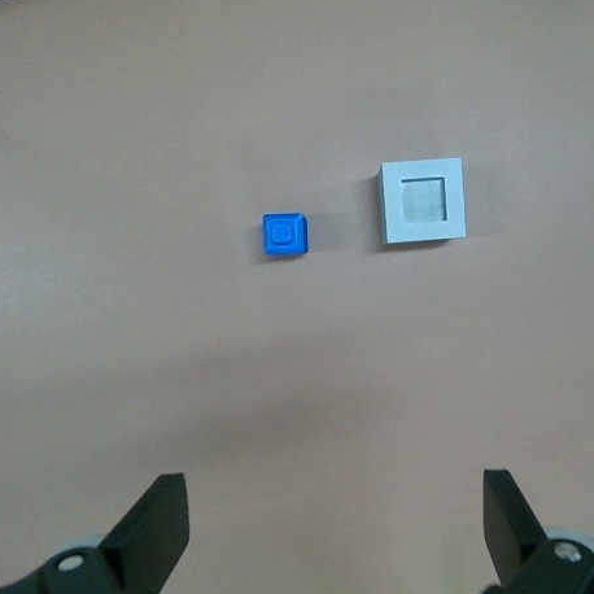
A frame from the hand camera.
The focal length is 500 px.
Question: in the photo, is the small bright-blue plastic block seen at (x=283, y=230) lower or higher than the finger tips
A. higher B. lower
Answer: A

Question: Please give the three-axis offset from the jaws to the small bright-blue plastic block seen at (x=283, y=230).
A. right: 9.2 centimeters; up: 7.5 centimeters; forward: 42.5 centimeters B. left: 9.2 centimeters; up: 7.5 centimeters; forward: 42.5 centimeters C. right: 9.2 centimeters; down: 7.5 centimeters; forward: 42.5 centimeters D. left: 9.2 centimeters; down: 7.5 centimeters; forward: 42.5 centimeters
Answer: B

